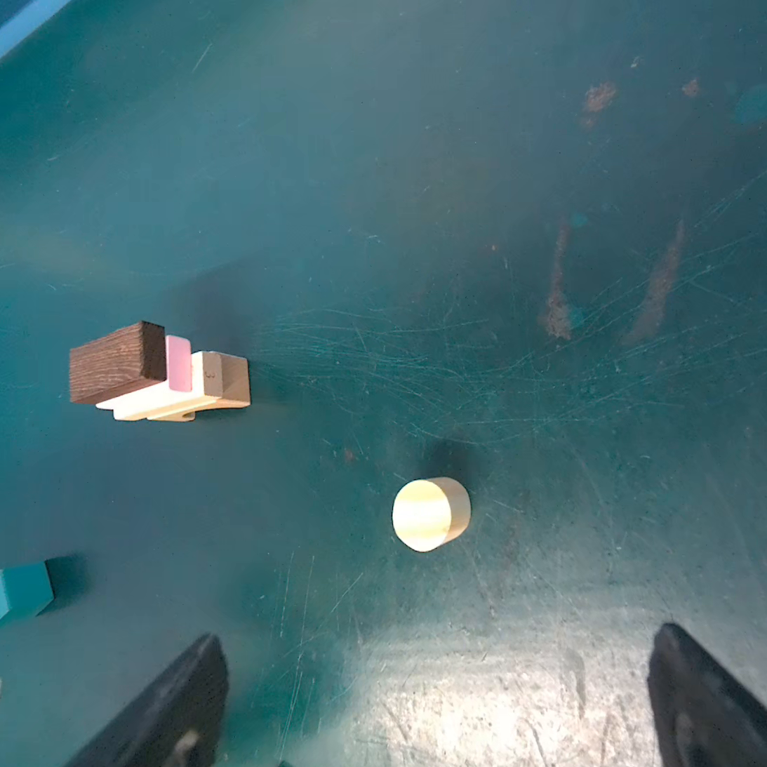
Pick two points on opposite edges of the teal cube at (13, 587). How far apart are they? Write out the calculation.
Real size ≈ 3.6 cm
Endpoints: (8, 568), (23, 617)
Apparent size = √((23 - 8)² + (617 - 568)²) = 51 px
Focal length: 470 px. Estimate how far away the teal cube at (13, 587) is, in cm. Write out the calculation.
Distance = focal length × real size / apparent size = 470 × 3.6 / 51 = 33.2 cm
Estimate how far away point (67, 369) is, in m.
0.383
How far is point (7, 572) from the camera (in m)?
0.346
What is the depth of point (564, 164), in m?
0.242
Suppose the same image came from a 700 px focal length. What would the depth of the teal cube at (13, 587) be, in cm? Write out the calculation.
Distance = focal length × real size / apparent size = 700 × 3.6 / 51 = 49.4 cm
